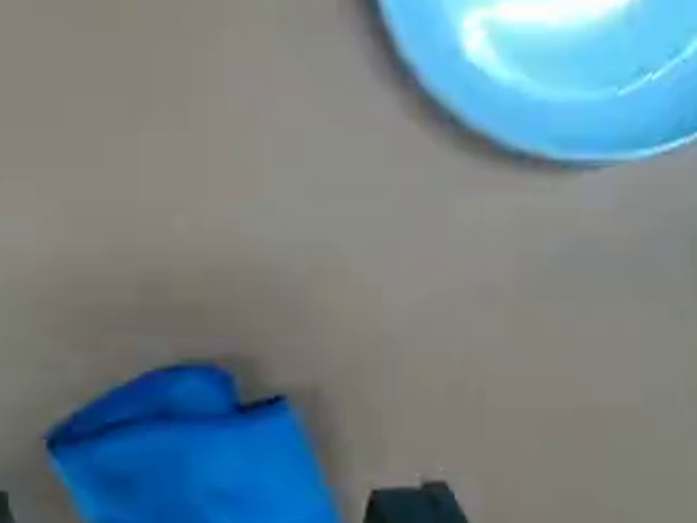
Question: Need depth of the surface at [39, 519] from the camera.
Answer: approximately 38.3 centimeters

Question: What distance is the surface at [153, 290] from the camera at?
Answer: approximately 38.0 centimeters

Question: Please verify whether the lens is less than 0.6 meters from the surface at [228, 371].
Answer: yes

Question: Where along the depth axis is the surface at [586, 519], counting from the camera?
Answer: approximately 41.0 centimeters

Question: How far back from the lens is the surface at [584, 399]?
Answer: approximately 40.5 centimeters

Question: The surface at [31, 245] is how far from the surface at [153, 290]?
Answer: approximately 6.1 centimeters

